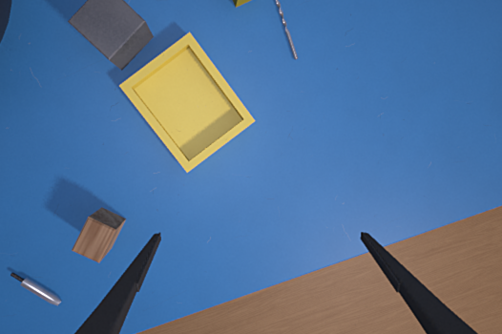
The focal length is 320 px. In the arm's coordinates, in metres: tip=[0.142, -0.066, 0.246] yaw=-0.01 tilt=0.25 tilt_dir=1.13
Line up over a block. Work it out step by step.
Block: at (98, 234)
Where the gripper would land: (232, 185)
Gap right in the picture ≈ -0.121 m
Gap up in the picture ≈ -0.033 m
Picture right, in the arm's axes = (cos(yaw), sin(yaw)) = (cos(-0.01), sin(-0.01)) = (1.000, -0.010)
Picture up, in the arm's axes = (-sin(yaw), cos(yaw)) = (0.010, 1.000)
Move = gap right × picture right + gap up × picture up = -0.121 × (1.000, -0.010) + (-0.033) × (0.010, 1.000) = (-0.121, -0.032) m
New position = tip + move = (0.142, -0.066) + (-0.121, -0.032) = (0.021, -0.098) m
Distance to move = √((-0.121)² + (-0.032)²) = 0.125 m
Lined up to begin with (within 0.02 m)? 0.125 ≥ 0.02, so no
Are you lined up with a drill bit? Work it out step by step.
Drill bit: at (286, 30)
Where the gripper would land: (232, 185)
Gap right in the picture ≈ 0.055 m
Gap up in the picture ≈ 0.154 m
Picture right, in the arm's axes = (cos(yaw), sin(yaw)) = (cos(-0.01), sin(-0.01)) = (1.000, -0.010)
Picture up, in the arm's axes = (-sin(yaw), cos(yaw)) = (0.010, 1.000)
Move = gap right × picture right + gap up × picture up = 0.055 × (1.000, -0.010) + 0.154 × (0.010, 1.000) = (0.057, 0.153) m
New position = tip + move = (0.142, -0.066) + (0.057, 0.153) = (0.199, 0.087) m
Distance to move = √(0.057² + 0.153²) = 0.163 m
Lined up (within 0.02 m)? 0.163 ≥ 0.02, so no
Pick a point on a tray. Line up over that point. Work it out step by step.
Tray: at (187, 102)
Where the gripper would land: (232, 185)
Gap right in the picture ≈ -0.043 m
Gap up in the picture ≈ 0.084 m
Picture right, in the arm's axes = (cos(yaw), sin(yaw)) = (cos(-0.01), sin(-0.01)) = (1.000, -0.010)
Picture up, in the arm's axes = (-sin(yaw), cos(yaw)) = (0.010, 1.000)
Move = gap right × picture right + gap up × picture up = -0.043 × (1.000, -0.010) + 0.084 × (0.010, 1.000) = (-0.042, 0.084) m
New position = tip + move = (0.142, -0.066) + (-0.042, 0.084) = (0.100, 0.018) m
Distance to move = √((-0.042)² + 0.084²) = 0.094 m
Lined up to begin with (within 0.02 m)? 0.094 ≥ 0.02, so no
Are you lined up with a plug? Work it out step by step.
Plug: at (38, 289)
Where the gripper would land: (232, 185)
Gap right in the picture ≈ -0.191 m
Gap up in the picture ≈ -0.095 m
Picture right, in the arm's axes = (cos(yaw), sin(yaw)) = (cos(-0.01), sin(-0.01)) = (1.000, -0.010)
Picture up, in the arm's axes = (-sin(yaw), cos(yaw)) = (0.010, 1.000)
Move = gap right × picture right + gap up × picture up = -0.191 × (1.000, -0.010) + (-0.095) × (0.010, 1.000) = (-0.192, -0.093) m
New position = tip + move = (0.142, -0.066) + (-0.192, -0.093) = (-0.050, -0.159) m
Distance to move = √((-0.192)² + (-0.093)²) = 0.213 m
Lined up (within 0.02 m)? 0.213 ≥ 0.02, so no
